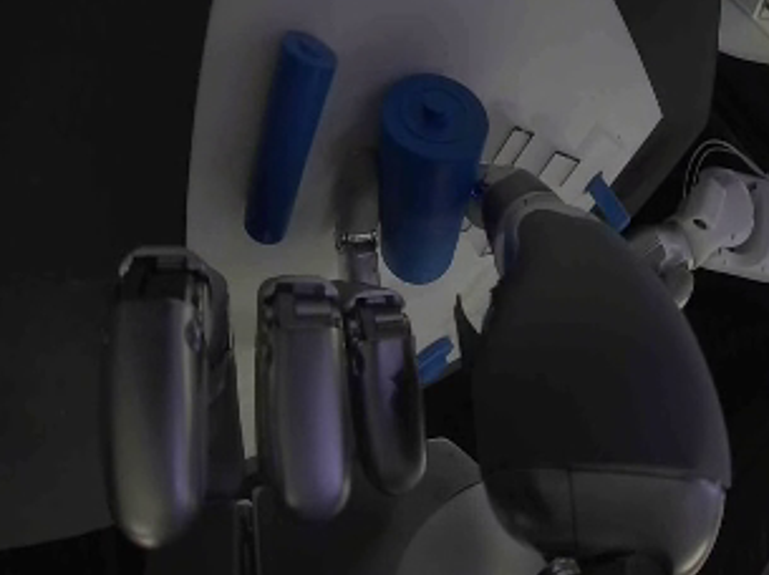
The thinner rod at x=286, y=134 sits 8 cm from the camera.
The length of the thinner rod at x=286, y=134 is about 5 cm.
